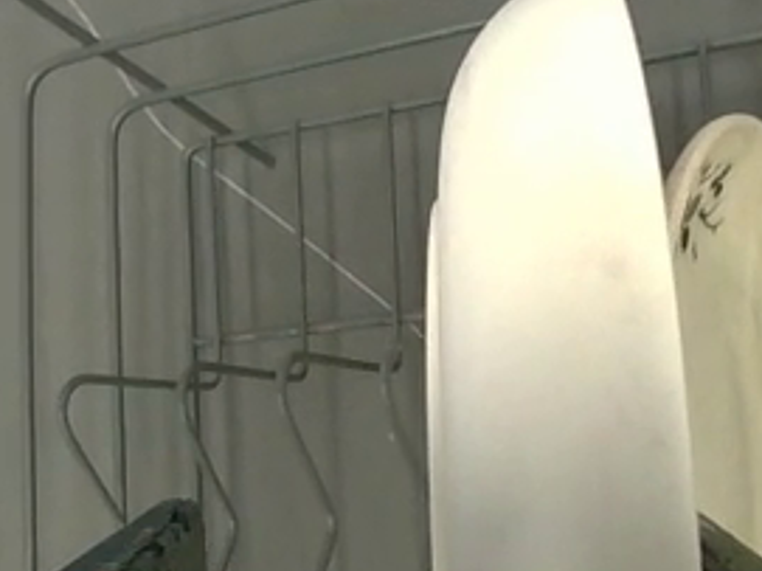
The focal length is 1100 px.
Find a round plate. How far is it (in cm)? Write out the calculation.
Location: (569, 566)
Edges: (435, 515), (696, 505)
Size in the image = sqrt((696 - 435)^2 + (515 - 505)^2) = 261 px
Actual size: about 2.7 cm
Distance = focal length * actual size / size in the image = 1100 * 2.7 / 261 = 11.4 cm
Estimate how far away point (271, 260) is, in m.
0.358
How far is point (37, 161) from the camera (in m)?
0.405
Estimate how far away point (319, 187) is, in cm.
35.2
